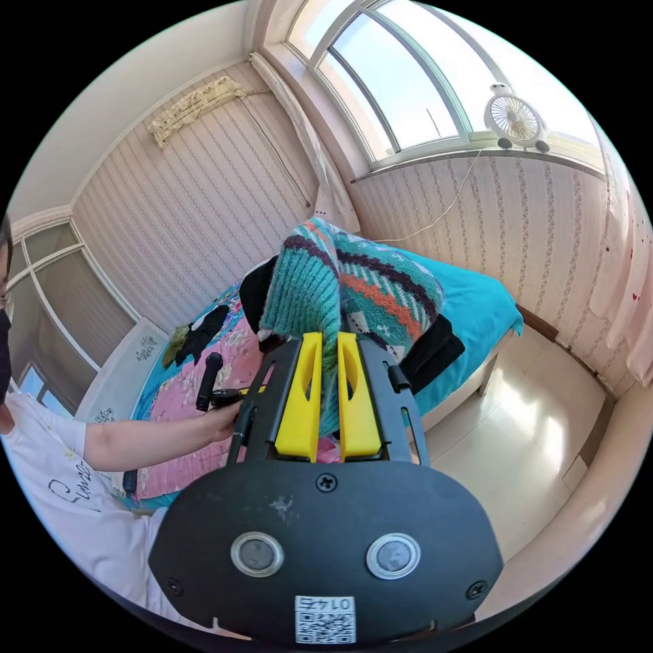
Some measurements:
[request] Is it the case that the surface at [286, 421] lies farther from the camera than the surface at [276, 470]? Reply YES or NO.
[reply] YES
[request] The surface at [238, 331] is how far from the surface at [175, 239]?
[reply] 1.63 m
[request] Say which is more distant from the camera: the surface at [227, 311] or the surface at [238, 331].
[reply] the surface at [227, 311]
[request] How far is the surface at [286, 421] from the surface at [227, 311]?
[reply] 1.56 m
[request] Find the distance between the surface at [276, 470] and the surface at [196, 232].
[reply] 2.36 m
